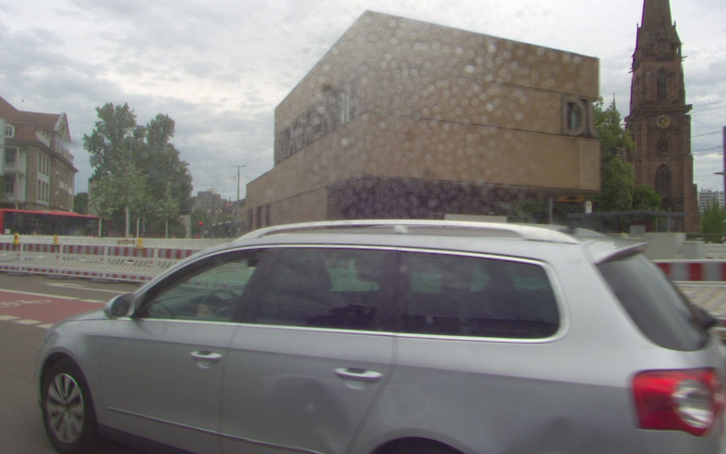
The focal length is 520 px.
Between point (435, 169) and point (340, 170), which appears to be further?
point (340, 170)

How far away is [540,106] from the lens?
1718cm

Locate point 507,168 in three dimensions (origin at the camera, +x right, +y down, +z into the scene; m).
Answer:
(4.71, -1.83, 16.66)

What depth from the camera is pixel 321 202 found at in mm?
18965

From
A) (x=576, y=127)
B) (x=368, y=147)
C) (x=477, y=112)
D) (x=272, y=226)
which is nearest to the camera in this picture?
(x=368, y=147)

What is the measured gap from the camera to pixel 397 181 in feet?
49.5

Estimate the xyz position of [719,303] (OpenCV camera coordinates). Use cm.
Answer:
(763, 158, 1073)

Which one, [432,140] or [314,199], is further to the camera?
[314,199]

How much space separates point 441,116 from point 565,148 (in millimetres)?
4969

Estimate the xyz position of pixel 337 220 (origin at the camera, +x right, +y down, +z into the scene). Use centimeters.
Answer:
(-90, -21, 1823)

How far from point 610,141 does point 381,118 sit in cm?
5502

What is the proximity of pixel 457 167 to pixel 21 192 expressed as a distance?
86.8 m

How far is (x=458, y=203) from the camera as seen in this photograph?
20.6 meters

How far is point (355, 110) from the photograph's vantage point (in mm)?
16035

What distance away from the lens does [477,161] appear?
1618cm

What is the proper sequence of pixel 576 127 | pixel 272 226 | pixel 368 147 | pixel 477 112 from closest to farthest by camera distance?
pixel 368 147 → pixel 477 112 → pixel 576 127 → pixel 272 226

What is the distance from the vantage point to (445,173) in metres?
15.8

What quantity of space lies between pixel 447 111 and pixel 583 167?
5.67 metres

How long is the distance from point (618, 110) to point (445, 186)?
2292 inches

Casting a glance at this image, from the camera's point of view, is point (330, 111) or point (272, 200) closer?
point (330, 111)

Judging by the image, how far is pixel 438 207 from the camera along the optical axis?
19719 mm

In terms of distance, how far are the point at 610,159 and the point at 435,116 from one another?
61472 mm

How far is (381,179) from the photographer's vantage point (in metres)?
15.0
